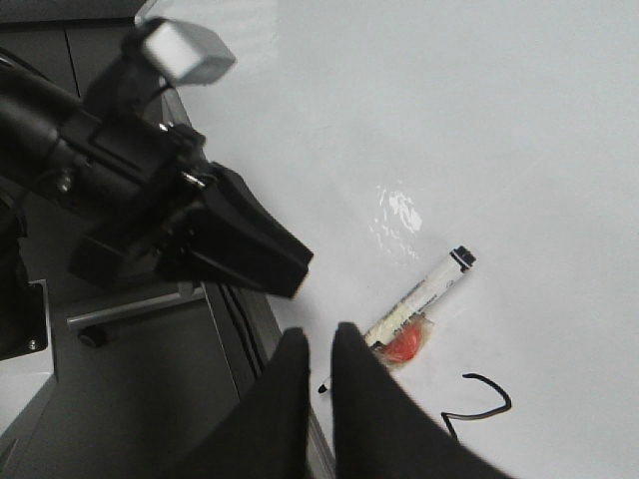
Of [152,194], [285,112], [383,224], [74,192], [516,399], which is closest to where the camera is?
[152,194]

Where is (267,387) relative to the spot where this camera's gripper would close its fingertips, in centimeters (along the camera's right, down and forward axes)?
(-1.0, -0.5, -3.4)

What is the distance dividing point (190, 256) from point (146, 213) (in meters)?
0.039

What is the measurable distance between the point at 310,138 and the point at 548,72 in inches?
8.10

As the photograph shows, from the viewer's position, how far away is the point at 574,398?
261 millimetres

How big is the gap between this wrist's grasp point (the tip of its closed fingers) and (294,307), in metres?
0.281

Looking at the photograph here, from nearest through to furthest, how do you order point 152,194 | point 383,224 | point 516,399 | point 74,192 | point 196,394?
point 152,194 < point 74,192 < point 516,399 < point 383,224 < point 196,394

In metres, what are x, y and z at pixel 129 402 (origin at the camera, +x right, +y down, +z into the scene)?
(-0.490, 0.438, 1.244)

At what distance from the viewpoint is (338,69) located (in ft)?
1.497

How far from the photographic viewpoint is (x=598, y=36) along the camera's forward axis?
308 mm

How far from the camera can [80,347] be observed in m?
1.328

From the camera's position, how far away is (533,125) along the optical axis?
31.9cm

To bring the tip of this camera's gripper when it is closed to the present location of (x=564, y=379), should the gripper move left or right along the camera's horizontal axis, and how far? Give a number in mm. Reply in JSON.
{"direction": "right", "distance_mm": 130}

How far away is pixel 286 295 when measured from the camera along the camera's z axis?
0.838 ft

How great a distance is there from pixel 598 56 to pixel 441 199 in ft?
0.420

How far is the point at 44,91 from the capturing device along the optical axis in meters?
0.235

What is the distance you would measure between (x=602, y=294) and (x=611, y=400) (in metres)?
0.055

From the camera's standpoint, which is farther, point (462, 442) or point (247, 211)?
point (462, 442)

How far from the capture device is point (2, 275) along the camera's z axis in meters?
0.391

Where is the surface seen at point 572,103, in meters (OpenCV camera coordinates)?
(0.155, -0.078, 0.307)

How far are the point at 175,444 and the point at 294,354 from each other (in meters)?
1.245

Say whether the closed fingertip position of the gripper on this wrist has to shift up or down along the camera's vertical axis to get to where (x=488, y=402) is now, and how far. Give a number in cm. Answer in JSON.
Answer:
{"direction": "down", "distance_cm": 6.9}

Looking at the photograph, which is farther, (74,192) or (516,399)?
(516,399)

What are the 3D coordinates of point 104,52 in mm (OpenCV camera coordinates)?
(-399, -322, 897)

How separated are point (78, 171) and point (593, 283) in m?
0.273

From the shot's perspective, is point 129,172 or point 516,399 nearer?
point 129,172

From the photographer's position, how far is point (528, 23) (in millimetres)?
342
